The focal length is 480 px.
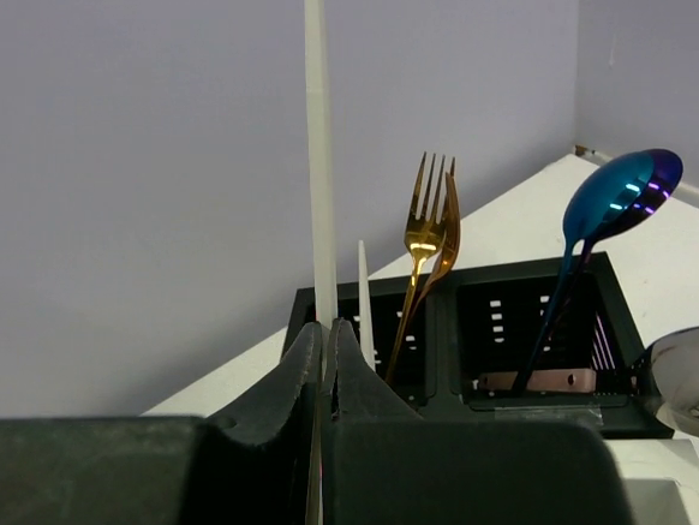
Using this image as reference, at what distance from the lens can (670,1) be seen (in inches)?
16.39

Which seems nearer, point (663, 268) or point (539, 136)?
point (663, 268)

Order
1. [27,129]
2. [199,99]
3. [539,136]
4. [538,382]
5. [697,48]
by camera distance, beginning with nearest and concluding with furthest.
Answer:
[538,382], [27,129], [199,99], [697,48], [539,136]

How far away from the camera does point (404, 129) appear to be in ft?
1.505

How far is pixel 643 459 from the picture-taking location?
7.34 inches

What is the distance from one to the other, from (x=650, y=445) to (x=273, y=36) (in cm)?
34.9

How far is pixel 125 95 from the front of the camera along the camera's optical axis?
0.334m

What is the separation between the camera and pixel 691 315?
36.9cm

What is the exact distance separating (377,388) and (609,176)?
0.212 m

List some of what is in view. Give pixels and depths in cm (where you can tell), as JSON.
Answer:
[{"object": "white chopstick", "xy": [316, 162]}, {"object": "blue spoon", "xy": [620, 198], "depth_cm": 23.5}, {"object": "silver spoon", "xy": [692, 395], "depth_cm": 18.1}, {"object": "black caddy", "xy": [530, 330], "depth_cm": 29.3}]

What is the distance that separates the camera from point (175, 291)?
431mm

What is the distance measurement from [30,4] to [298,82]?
0.183m

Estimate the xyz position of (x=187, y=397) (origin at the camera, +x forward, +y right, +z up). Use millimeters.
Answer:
(454, -156, -130)

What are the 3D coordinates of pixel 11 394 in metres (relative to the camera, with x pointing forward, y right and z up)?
(0.405, -0.295, -0.115)

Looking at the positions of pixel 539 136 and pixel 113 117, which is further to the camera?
pixel 539 136

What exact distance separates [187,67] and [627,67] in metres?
0.425

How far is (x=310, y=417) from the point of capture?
7.8cm

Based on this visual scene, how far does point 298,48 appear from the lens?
37.4 cm
